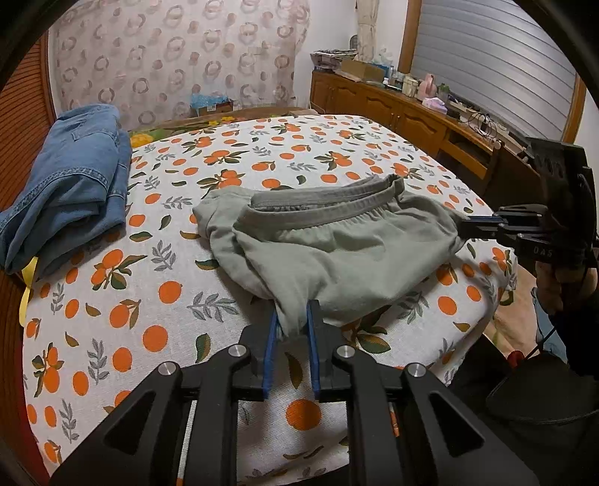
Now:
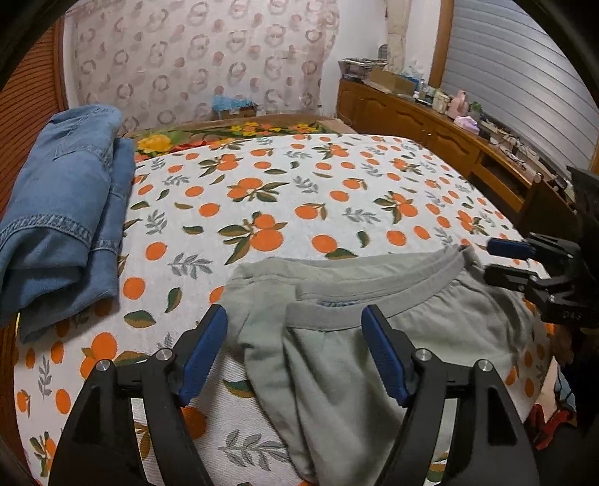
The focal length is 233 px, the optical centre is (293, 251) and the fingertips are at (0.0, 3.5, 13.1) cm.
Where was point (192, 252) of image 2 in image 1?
[179, 195]
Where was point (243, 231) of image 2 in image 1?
[214, 181]
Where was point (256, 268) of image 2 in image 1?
[220, 191]
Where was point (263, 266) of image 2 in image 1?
[225, 189]
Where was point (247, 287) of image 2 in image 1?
[213, 201]
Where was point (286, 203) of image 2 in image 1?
[246, 163]
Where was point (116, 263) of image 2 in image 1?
[124, 207]
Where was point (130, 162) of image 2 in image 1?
[129, 146]
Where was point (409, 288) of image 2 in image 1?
[339, 204]
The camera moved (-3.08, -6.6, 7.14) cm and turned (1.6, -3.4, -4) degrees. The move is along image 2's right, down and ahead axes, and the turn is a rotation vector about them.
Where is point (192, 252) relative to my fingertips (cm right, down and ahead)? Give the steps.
Same point in image 1: (179, 195)
Lens distortion: too large to triangulate
Depth ~ 17.4 cm
Right of the camera ~ -8.1 cm
Down from the camera ~ 0.1 cm
Offset = (right, down, depth) - fingertips = (-8.1, 0.1, 17.4) - (0.0, 3.5, 13.1) = (-8.1, -3.4, 4.3) cm
Between the fingers? no
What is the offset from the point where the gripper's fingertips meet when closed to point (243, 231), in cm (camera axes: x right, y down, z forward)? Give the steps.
Same point in image 1: (214, 181)
Lens distortion: too large to triangulate
Depth ~ 19.3 cm
Right of the camera = (x - centre x) * depth / focal length = (243 - 293) * 19.3 / 233 = -4.1 cm
Down from the camera = (y - centre y) * depth / focal length = (231 - 251) * 19.3 / 233 = -1.7 cm
Offset = (right, down, depth) - fingertips = (-4.1, -1.7, 19.3) - (0.0, 3.5, 13.1) = (-4.1, -5.2, 6.2) cm
Between the fingers? no
